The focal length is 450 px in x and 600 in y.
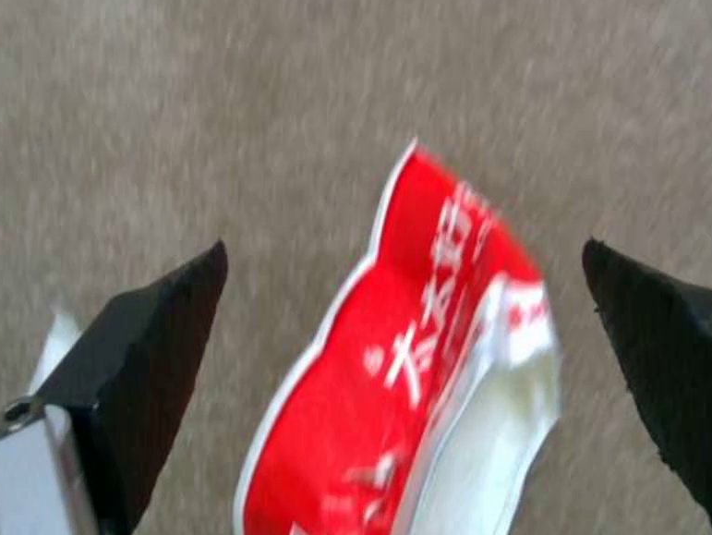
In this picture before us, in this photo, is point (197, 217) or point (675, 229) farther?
point (197, 217)

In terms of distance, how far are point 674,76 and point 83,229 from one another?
36.2 centimetres

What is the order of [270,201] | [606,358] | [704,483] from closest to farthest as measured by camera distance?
1. [704,483]
2. [606,358]
3. [270,201]

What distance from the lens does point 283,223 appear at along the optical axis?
26.5 cm

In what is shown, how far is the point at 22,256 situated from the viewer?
0.307 m

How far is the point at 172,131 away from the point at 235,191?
0.065m

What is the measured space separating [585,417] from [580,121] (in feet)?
0.386

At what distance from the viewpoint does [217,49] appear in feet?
1.033

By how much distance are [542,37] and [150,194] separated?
0.832ft

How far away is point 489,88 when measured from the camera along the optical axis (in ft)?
0.838

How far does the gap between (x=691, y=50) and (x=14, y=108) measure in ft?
1.502

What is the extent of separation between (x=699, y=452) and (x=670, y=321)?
2.0 centimetres

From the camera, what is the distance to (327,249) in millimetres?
254

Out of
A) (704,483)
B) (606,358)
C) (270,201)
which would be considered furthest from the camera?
(270,201)

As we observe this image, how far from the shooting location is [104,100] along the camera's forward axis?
0.329 metres

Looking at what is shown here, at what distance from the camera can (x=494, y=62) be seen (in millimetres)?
259

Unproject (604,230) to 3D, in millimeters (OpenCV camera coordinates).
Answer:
(125, -14, 219)

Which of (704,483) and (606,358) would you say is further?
(606,358)

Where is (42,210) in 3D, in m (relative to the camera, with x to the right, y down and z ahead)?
(-0.216, -0.030, 0.314)

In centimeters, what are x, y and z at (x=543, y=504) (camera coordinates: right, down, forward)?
(8.3, 7.8, 19.5)

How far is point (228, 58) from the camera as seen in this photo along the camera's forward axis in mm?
310

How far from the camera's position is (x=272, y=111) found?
28.9 centimetres

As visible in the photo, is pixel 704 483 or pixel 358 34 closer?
pixel 704 483
